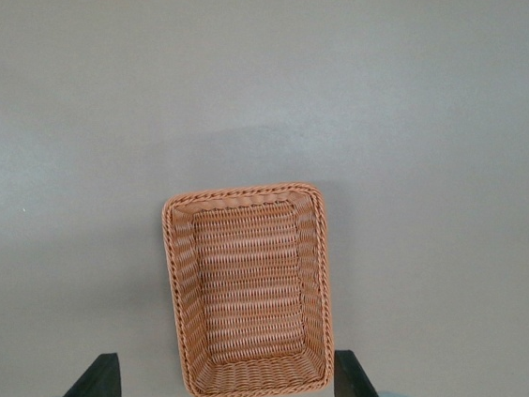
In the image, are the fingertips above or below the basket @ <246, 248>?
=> The fingertips appear below the basket @ <246, 248> in the image.
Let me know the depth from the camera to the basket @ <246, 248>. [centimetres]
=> Looks like 60 cm.
